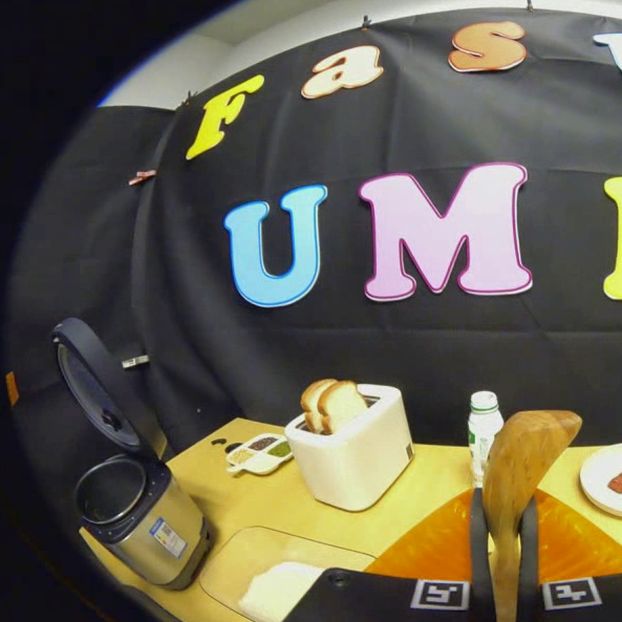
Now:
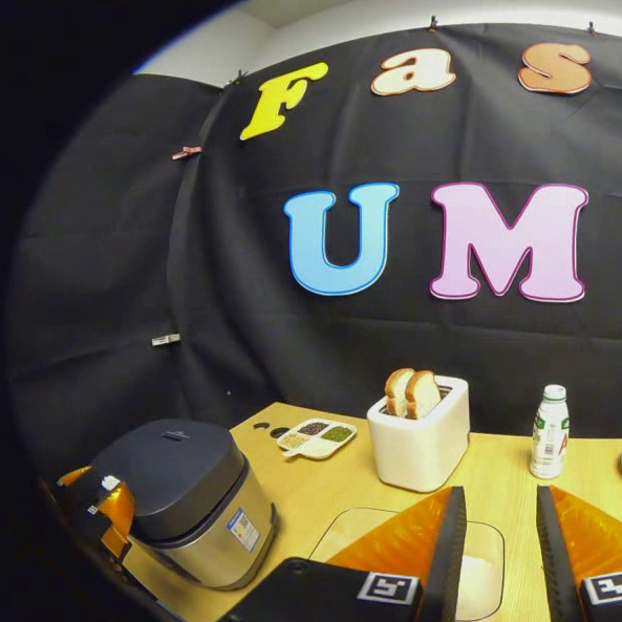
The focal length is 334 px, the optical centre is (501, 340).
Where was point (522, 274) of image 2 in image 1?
[460, 266]
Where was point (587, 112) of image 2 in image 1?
[524, 86]
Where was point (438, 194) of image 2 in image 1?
[365, 190]
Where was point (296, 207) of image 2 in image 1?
[235, 220]
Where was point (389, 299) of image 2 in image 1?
[327, 306]
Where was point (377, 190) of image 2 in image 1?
[306, 194]
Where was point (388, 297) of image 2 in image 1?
[326, 303]
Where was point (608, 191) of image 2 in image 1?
[551, 165]
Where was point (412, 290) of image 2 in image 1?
[349, 294]
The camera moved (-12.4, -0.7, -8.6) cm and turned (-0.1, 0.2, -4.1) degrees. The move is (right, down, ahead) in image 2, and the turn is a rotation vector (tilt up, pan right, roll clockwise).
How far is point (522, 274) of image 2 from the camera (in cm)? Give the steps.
In image 1: (460, 266)
Lens distortion: too large to triangulate
Depth ~ 75.0 cm
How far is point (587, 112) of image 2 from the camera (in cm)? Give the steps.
In image 1: (524, 86)
Lens distortion: too large to triangulate
Depth ~ 64.7 cm
